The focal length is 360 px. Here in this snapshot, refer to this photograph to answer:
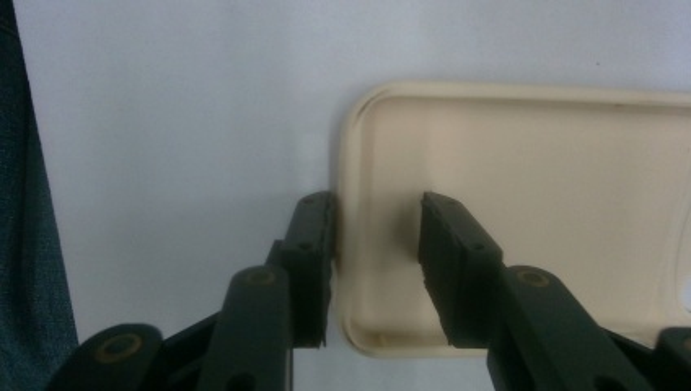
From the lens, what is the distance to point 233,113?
10.2 cm

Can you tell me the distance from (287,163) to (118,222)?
2.13 inches

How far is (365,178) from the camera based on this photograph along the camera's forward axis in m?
0.109

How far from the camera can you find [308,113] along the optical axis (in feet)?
0.338

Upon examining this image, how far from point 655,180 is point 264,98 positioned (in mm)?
127

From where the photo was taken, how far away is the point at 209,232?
109mm

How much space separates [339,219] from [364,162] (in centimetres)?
1.9

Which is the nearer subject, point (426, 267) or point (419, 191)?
point (426, 267)

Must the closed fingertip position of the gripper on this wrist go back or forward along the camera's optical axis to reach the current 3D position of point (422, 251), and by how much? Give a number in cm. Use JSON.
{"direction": "back", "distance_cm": 2.1}

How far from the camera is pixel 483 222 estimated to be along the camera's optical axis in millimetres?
114

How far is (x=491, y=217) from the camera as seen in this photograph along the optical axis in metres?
0.114

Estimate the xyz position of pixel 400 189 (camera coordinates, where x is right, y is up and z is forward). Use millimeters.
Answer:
(17, 2, 110)

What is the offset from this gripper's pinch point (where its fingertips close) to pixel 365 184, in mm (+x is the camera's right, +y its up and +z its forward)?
(-2, 10, -3)

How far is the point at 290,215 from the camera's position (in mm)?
110

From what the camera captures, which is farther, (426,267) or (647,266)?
(647,266)

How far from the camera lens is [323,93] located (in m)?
0.102

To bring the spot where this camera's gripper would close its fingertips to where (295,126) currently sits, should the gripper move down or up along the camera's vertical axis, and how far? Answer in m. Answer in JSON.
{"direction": "up", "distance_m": 0.027}

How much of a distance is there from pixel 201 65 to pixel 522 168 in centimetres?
10.1

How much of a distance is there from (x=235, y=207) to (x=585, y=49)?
11.4 cm

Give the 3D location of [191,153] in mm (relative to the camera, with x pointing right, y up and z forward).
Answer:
(-45, 12, 103)

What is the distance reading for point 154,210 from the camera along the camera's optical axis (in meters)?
0.106

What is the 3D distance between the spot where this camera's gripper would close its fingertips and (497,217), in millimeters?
41

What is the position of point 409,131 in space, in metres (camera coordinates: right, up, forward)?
(0.019, 0.019, 0.106)

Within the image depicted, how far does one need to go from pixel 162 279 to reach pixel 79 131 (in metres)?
0.049
